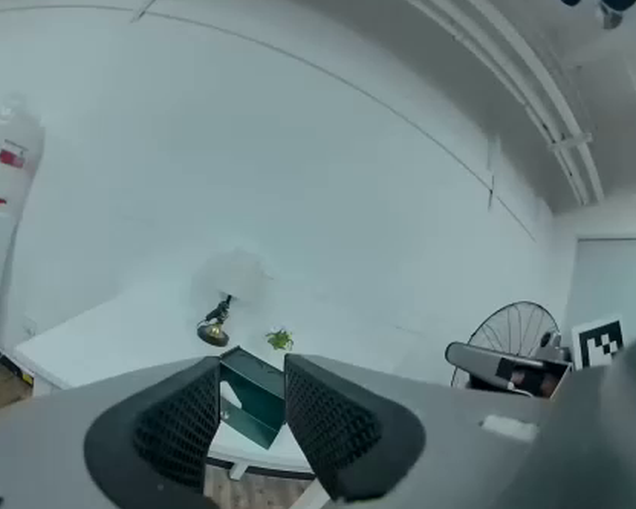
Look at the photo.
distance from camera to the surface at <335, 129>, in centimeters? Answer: 111.7 centimetres.
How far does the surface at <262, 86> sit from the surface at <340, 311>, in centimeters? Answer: 118.0 centimetres.
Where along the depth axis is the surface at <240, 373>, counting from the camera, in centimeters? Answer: 58.7 centimetres.
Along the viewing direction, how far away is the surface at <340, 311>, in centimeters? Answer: 112.8 centimetres.
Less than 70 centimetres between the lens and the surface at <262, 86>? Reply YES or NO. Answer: NO.
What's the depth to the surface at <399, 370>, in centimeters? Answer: 129.0 centimetres.
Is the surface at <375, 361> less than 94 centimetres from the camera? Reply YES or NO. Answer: NO.
